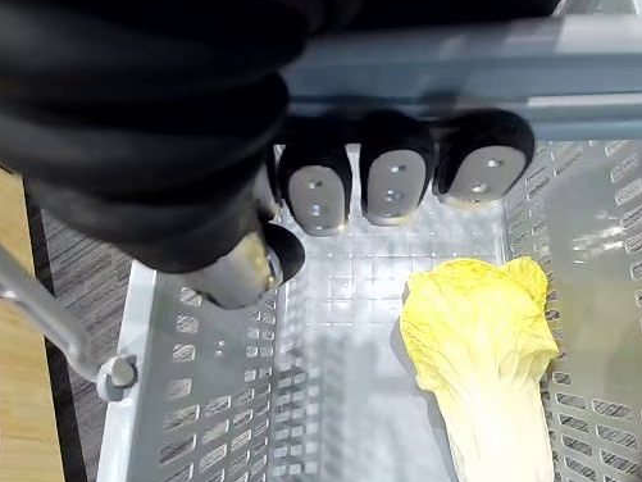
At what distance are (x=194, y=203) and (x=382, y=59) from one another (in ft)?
0.14

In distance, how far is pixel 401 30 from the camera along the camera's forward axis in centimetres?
6.7

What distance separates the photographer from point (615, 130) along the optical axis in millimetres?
88

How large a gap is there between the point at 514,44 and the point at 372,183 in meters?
0.04

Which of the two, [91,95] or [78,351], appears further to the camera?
[78,351]

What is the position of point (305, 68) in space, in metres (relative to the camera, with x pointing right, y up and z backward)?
(-0.003, 0.031, -0.070)

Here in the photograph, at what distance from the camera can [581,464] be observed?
0.716ft

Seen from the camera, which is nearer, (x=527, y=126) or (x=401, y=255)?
(x=527, y=126)

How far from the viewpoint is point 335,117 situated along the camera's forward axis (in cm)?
8.3

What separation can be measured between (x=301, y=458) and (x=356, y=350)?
0.09 metres

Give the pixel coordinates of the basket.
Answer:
[192,423]

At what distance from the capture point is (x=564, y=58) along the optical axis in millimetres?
67

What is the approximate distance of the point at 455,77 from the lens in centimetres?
7.2

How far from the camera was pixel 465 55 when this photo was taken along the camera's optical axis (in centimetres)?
6.7

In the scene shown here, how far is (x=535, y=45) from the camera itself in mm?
65

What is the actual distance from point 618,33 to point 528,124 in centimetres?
2.1

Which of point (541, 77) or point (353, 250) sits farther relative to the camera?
point (353, 250)

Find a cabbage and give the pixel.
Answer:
[487, 373]

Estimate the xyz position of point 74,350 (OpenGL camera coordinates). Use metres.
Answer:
(-0.073, -0.033, -0.116)
